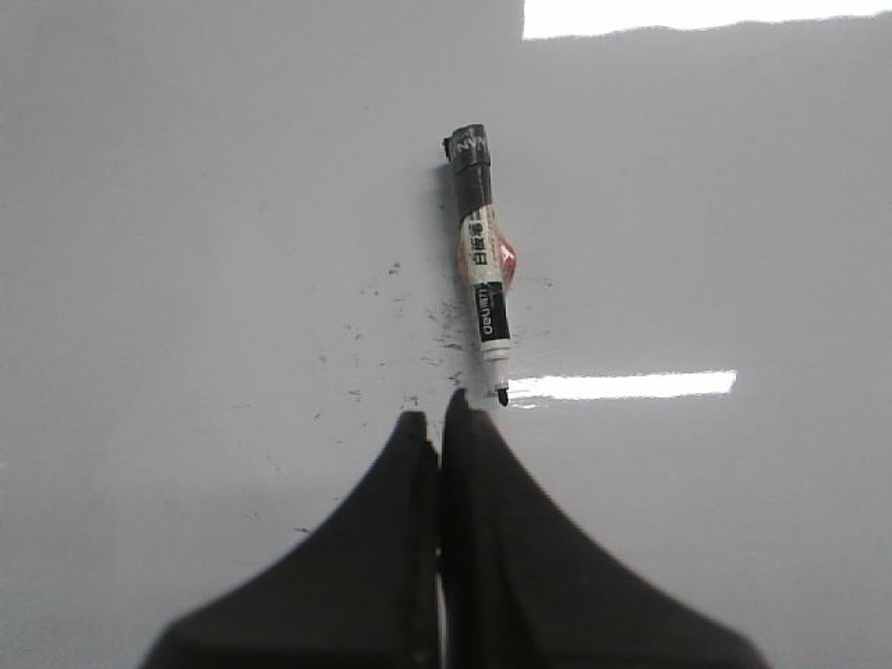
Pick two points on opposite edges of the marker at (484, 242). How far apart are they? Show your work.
True size ≈ 13.6 cm
Opposite edges: (470, 126), (505, 404)
Size in the image = sqrt((505 - 470)^2 + (404 - 126)^2) = 280 px
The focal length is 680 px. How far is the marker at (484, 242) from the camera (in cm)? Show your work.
Distance = focal length * true size / size in the image = 680 * 13.6 / 280 = 33.0 cm
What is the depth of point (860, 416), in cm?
33.8
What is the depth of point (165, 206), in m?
0.357
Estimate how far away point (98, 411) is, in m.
0.339
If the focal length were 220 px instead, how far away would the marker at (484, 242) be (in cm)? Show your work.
Distance = focal length * true size / size in the image = 220 * 13.6 / 280 = 10.7 cm
